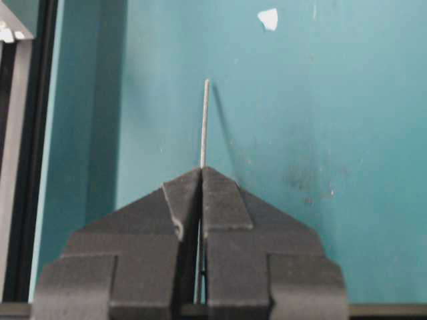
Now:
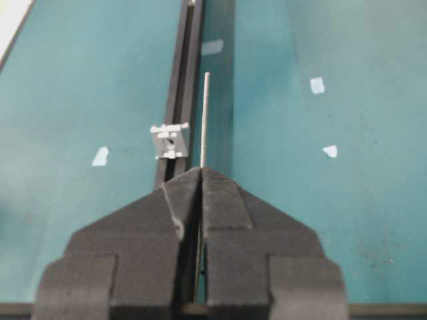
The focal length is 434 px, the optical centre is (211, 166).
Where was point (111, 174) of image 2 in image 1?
out of view
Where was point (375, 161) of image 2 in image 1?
[331, 37]
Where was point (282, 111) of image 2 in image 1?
out of view
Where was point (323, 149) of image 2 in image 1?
[259, 16]
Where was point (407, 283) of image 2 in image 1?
[349, 225]
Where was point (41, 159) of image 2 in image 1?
out of view
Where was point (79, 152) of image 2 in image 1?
out of view
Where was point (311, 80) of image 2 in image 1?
out of view
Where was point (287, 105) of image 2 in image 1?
out of view
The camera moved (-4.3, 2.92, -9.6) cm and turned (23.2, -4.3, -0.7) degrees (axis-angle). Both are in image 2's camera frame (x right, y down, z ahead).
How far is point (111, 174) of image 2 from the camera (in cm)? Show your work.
In image 1: out of view, so can't triangulate
Depth ≈ 33.4 cm
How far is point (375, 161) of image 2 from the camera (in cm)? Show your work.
In image 1: (331, 37)
Lens distortion: small
Without the rotation = (331, 37) rotated by (-23.2, 4.3, 0.7) degrees = (363, 217)
Disparity in y = 217 - 161 = 56 px
Pixels from centre = 217 - 166 = 51 px
Depth = (focal length · move down - pixels from centre · move ahead) / disparity = (434 · 2.92 - 51 · (-9.6)) / 56 = (1267.28 - (-489.6)) / 56 = 1756.88 / 56 = 31.4 cm
